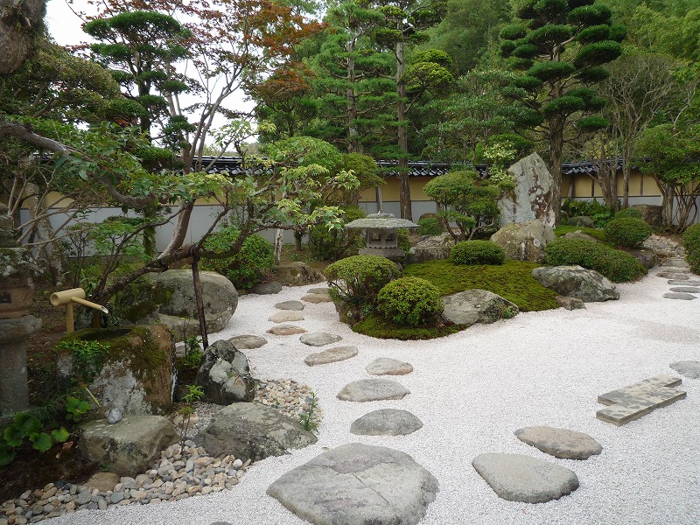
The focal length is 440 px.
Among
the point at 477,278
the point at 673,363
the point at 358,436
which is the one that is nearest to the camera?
the point at 358,436

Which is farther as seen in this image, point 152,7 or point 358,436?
point 152,7

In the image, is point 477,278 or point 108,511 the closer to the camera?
point 108,511

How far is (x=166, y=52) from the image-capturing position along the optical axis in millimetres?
10414

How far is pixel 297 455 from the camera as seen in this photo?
3223 millimetres

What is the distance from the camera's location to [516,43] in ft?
46.3

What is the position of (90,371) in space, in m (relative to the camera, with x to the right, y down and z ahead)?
(-1.93, 0.81, 3.30)

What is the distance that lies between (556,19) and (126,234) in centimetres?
1500

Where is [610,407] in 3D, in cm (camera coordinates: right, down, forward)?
(221, 123, 376)

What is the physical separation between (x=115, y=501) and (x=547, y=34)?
603 inches

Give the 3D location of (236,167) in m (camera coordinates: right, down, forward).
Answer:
(-3.59, -3.01, 14.09)

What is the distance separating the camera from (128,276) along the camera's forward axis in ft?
14.1

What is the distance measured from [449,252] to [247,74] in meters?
6.68

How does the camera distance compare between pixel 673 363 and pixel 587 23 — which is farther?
pixel 587 23

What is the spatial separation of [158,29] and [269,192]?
281 inches

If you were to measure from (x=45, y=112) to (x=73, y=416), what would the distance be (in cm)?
551

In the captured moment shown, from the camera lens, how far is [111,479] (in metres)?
2.88

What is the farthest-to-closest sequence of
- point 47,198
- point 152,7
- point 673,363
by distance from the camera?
1. point 47,198
2. point 152,7
3. point 673,363

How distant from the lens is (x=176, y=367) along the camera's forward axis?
4.18 m

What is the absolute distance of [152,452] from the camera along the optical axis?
3076 millimetres

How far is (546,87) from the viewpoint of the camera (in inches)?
696

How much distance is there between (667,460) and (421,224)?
12226 millimetres

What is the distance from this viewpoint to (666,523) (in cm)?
241
